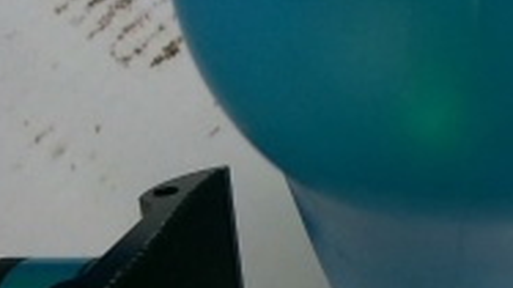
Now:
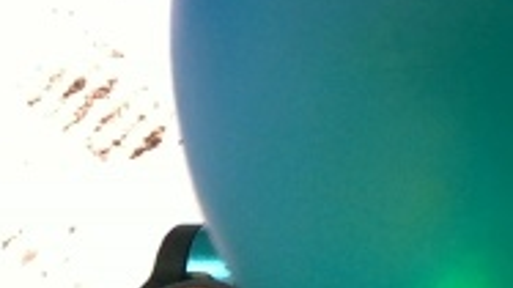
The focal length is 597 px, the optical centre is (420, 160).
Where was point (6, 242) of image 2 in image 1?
[39, 137]
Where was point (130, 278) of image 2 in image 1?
[150, 175]
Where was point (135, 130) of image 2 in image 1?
[155, 39]
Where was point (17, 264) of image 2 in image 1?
[49, 157]
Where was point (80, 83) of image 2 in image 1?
out of view
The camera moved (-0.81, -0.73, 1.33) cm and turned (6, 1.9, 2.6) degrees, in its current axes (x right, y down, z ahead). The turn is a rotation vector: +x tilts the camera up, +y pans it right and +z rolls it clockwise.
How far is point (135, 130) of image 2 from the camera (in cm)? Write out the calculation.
In image 1: (155, 39)
Lens distortion: small
Corrected for the turn = (155, 39) rotated by (-6, -1.9, -2.6) degrees = (131, 114)
Disparity in y = 114 − 130 = -16 px
Pixels from centre = 114 − 160 = -46 px
Depth = (focal length × move down − pixels from centre × move ahead) / disparity = (597 × (-0.73) − (-46) × 1.33) / (-16) = (-435.81 − (-61.18)) / (-16) = -374.63 / (-16) = 23.4 cm
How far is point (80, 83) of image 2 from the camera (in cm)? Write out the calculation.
In image 1: out of view, so can't triangulate
Depth by eye ≈ 23.7 cm
